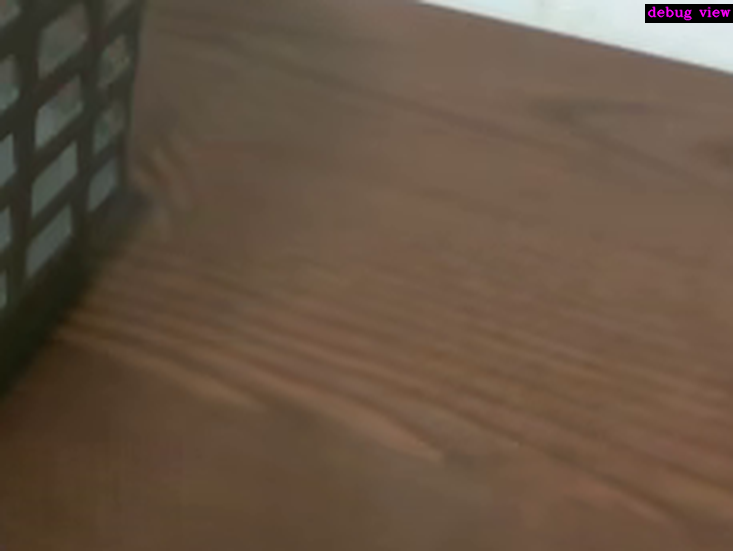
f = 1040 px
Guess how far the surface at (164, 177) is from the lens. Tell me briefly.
The camera sees the surface at (164, 177) at a depth of 43.8 cm.
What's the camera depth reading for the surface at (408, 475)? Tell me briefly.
The distance from the camera to the surface at (408, 475) is 32.5 cm.
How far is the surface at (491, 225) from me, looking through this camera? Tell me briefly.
The depth of the surface at (491, 225) is 43.7 cm.
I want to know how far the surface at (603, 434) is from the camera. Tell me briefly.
The estimated depth of the surface at (603, 434) from the camera is 34.9 cm.
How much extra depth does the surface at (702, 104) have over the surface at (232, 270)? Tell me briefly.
The depth of the surface at (702, 104) exceeds that of the surface at (232, 270) by 15.5 cm.
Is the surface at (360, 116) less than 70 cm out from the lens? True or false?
True.
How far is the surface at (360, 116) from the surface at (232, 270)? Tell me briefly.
The 3D distance between the surface at (360, 116) and the surface at (232, 270) comes to 13.4 cm.
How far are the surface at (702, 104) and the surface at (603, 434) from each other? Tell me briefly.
Taking depth into account, the surface at (702, 104) and the surface at (603, 434) are 26.8 cm apart.
